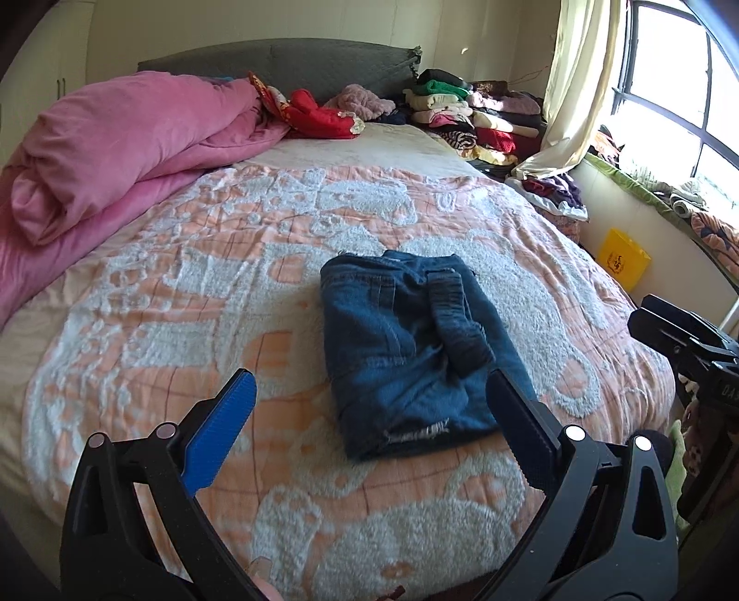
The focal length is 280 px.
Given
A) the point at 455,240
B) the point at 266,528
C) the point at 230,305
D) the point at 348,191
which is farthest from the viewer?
the point at 348,191

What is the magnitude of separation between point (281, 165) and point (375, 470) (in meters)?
0.73

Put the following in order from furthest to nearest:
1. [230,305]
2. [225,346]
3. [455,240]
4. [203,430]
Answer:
[455,240], [230,305], [225,346], [203,430]

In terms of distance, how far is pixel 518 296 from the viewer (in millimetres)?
351

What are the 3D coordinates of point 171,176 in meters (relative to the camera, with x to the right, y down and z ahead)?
(-0.447, -0.269, 0.491)

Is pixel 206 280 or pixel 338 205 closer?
pixel 206 280

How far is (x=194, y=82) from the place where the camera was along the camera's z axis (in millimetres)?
430

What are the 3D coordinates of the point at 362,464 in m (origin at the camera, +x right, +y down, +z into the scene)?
(-0.005, 0.128, 0.188)

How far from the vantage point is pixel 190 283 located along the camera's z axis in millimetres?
293

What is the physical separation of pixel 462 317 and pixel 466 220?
0.34 meters

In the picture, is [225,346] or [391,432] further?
[225,346]

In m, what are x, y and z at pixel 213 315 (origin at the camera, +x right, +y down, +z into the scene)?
(-0.164, 0.021, 0.268)

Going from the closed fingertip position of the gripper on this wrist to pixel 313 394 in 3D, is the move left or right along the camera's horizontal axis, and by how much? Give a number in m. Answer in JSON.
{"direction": "left", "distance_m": 0.045}

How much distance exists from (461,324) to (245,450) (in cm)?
19.8

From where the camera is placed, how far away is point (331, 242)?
385 millimetres

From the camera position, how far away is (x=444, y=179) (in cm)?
70.8

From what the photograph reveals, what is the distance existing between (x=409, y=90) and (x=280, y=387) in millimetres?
2108

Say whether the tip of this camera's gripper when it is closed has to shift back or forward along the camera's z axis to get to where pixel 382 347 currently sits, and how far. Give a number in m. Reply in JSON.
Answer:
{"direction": "forward", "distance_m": 0.074}

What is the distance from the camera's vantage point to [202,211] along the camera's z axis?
16.06 inches

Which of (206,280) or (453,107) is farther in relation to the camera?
(453,107)

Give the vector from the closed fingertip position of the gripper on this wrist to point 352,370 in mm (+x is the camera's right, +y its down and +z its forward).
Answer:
(-11, 17, 63)

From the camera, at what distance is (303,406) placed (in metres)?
0.21

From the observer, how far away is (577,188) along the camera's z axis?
4.172 feet

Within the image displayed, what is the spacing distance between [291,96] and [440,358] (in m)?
1.19

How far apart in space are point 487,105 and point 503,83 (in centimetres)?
25.3

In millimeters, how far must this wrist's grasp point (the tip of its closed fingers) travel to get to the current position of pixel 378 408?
54

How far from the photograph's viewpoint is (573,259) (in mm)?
467
